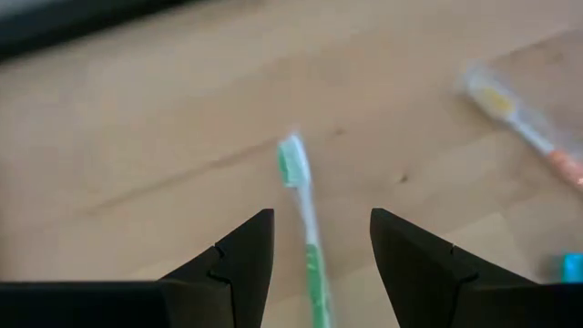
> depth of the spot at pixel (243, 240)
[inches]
Close to 3.1 inches.
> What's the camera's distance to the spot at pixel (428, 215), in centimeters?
The spot at pixel (428, 215) sits about 17.9 centimeters away.
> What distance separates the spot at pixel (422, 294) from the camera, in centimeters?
About 7.1 centimeters.
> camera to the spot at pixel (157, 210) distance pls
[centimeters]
The spot at pixel (157, 210) sits about 17.5 centimeters away.
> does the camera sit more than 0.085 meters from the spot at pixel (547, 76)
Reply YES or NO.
YES.
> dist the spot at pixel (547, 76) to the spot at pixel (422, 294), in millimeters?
About 209 millimeters apart.
